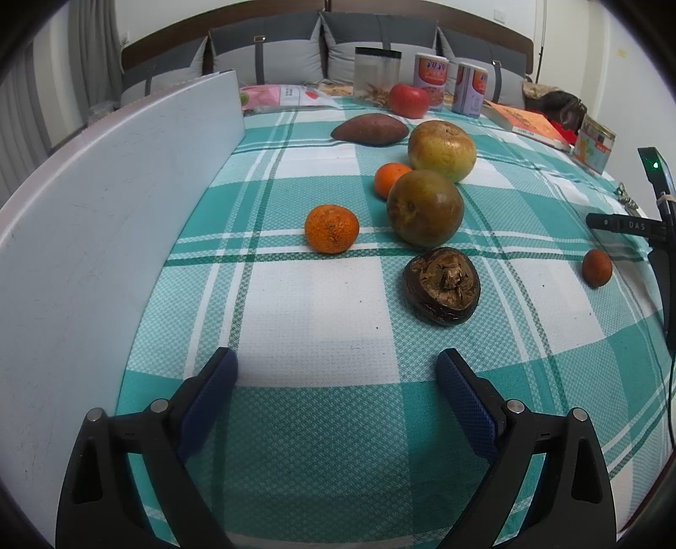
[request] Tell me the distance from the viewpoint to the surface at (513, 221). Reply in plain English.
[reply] The camera is separated from the surface at (513, 221) by 18.4 centimetres.
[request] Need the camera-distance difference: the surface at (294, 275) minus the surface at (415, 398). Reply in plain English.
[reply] The extra depth of the surface at (294, 275) over the surface at (415, 398) is 4.5 centimetres.
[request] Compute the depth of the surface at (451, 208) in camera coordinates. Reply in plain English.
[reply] The depth of the surface at (451, 208) is 13.3 centimetres.
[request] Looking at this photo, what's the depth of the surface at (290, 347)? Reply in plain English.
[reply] The z-distance from the camera to the surface at (290, 347) is 12.0 centimetres.
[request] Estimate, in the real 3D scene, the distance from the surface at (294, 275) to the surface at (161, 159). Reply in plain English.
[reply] Taking depth into account, the surface at (294, 275) and the surface at (161, 159) are 12.8 centimetres apart.
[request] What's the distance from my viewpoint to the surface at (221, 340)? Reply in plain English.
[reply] The depth of the surface at (221, 340) is 12.2 centimetres.
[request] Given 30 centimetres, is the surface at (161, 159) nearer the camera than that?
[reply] yep
